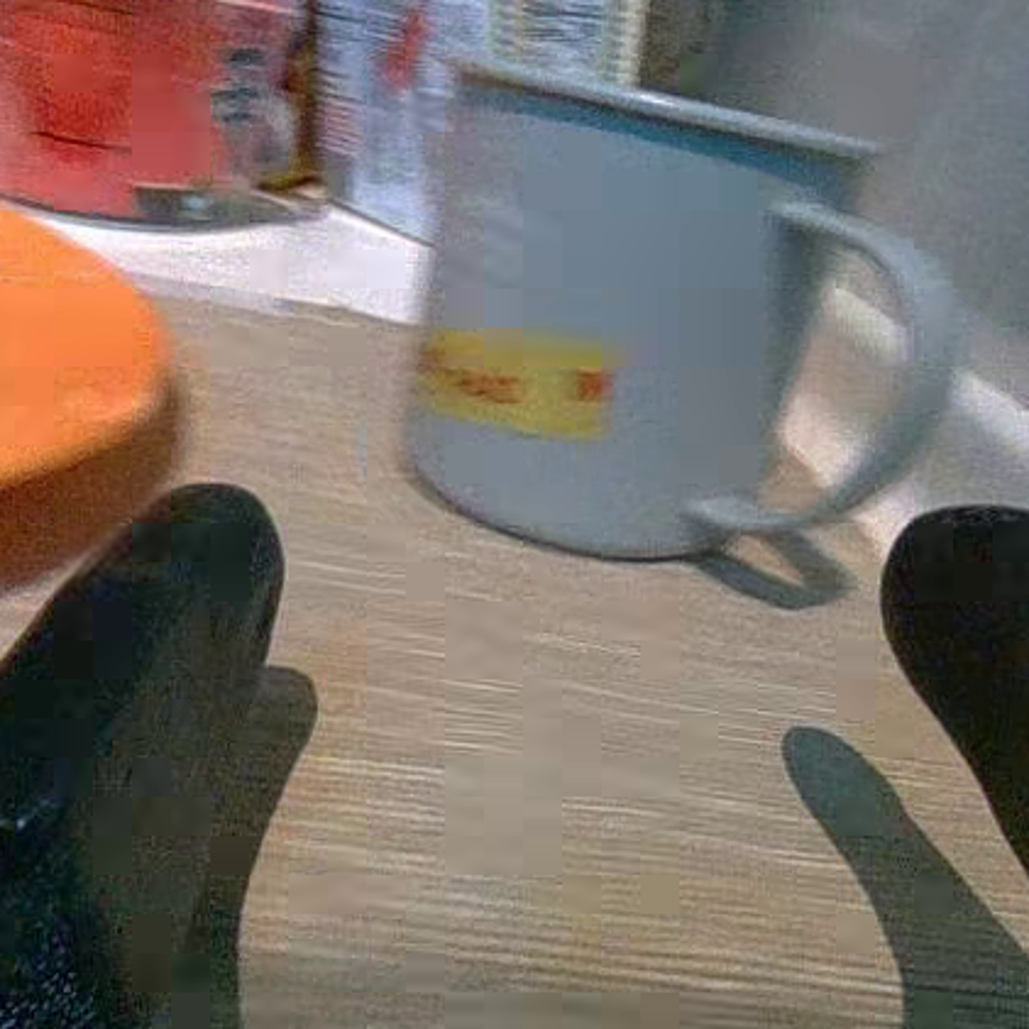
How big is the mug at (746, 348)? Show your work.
Actual size ≈ 8.8 cm
Edges: (428, 283), (948, 390)
Size in pixels = √((948 − 428)² + (390 − 283)²) = 531 px
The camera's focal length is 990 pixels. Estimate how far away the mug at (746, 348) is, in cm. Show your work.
Depth = focal length × actual size / size in pixels = 990 × 8.8 / 531 = 16.4 cm
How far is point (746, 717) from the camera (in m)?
0.135
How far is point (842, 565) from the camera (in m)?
0.185
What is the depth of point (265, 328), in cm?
25.3
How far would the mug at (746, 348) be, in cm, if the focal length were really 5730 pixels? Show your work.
Depth = focal length × actual size / size in pixels = 5730 × 8.8 / 531 = 95.0 cm
